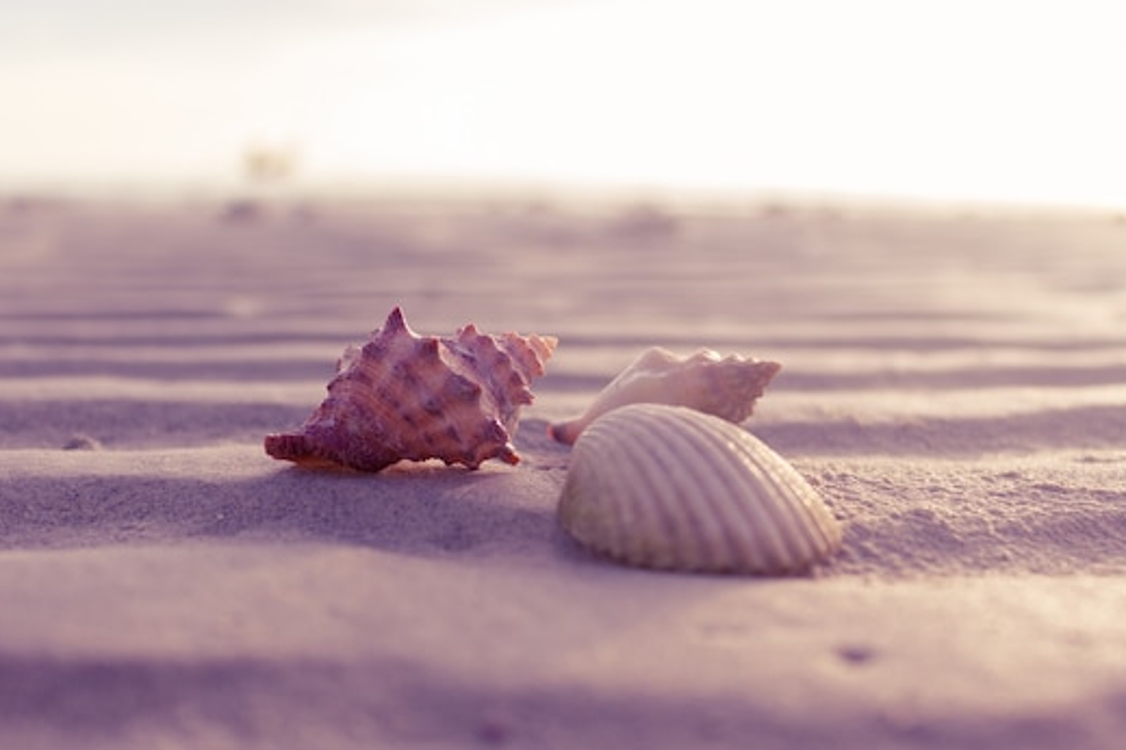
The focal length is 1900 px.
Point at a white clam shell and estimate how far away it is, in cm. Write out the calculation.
Location: (691, 497)
Opposite edges: (569, 467), (840, 534)
Span in the image = √((840 - 569)² + (534 - 467)²) = 279 px
Physical span ≈ 4.9 cm
Distance = focal length × physical span / span in the image = 1900 × 4.9 / 279 = 33.4 cm
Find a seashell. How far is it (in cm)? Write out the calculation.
Location: (421, 399)
Opposite edges: (263, 441), (554, 350)
Span in the image = √((554 - 263)² + (441 - 350)²) = 305 px
Physical span ≈ 6.1 cm
Distance = focal length × physical span / span in the image = 1900 × 6.1 / 305 = 38.0 cm
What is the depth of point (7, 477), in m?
0.379
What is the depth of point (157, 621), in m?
0.303
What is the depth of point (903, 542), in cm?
35.1
